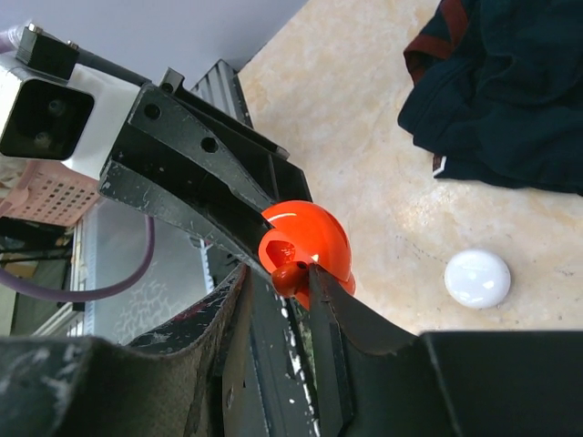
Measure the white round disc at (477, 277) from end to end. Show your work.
Actual size ≈ 4.7 cm
Endpoints: (477, 249), (477, 308)
Apparent size = 308 - 249 = 59 px
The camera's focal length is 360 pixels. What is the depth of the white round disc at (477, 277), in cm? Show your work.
Distance from the camera = focal length * actual size / apparent size = 360 * 4.7 / 59 = 28.7 cm
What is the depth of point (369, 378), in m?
0.05
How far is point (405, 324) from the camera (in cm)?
33.0
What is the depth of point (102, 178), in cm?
18.4
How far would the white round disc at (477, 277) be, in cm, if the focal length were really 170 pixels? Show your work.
Distance from the camera = focal length * actual size / apparent size = 170 * 4.7 / 59 = 13.5 cm
